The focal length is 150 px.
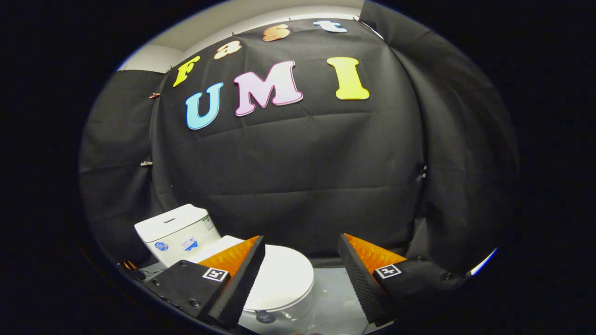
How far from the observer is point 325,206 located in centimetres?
69.1

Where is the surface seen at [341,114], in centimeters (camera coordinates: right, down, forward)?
(17.3, -29.7, 60.8)

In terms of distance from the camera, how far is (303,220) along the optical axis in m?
0.72

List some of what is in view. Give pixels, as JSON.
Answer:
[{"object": "closed toilet lid", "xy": [283, 277]}]

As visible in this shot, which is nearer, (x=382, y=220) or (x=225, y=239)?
(x=225, y=239)

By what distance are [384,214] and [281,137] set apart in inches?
25.55

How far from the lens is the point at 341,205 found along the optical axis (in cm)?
67.6

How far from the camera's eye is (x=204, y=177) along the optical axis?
79.6 centimetres

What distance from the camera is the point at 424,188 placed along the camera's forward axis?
0.59m

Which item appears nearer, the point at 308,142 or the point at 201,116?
the point at 308,142

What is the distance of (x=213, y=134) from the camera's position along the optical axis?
28.95 inches

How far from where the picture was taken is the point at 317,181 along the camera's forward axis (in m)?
0.68

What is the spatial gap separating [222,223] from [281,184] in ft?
1.72

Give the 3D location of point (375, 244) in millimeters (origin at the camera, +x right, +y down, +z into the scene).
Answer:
(404, 447, 685)

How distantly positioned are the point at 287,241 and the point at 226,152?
0.64 metres

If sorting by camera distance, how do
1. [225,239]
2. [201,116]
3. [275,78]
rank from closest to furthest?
[225,239]
[275,78]
[201,116]

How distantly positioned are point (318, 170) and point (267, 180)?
0.25 m

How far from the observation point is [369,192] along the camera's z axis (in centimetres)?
64.3
